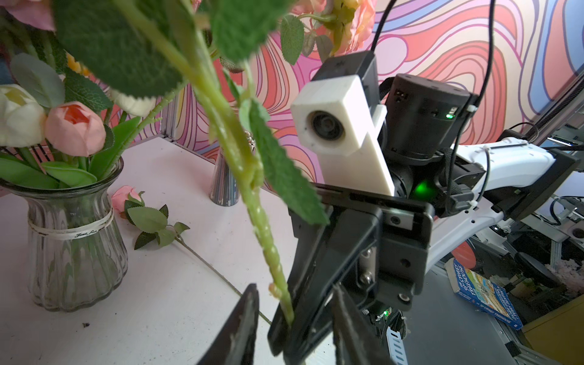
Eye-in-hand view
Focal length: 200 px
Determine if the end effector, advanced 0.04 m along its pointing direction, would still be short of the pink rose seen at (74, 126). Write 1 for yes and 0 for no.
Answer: 1
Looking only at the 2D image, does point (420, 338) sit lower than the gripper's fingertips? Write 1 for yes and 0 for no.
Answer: 1.
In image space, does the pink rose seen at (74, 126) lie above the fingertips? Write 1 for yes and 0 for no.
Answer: 1.
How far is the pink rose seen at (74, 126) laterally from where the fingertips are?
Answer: Looks like 0.158 m to the left.
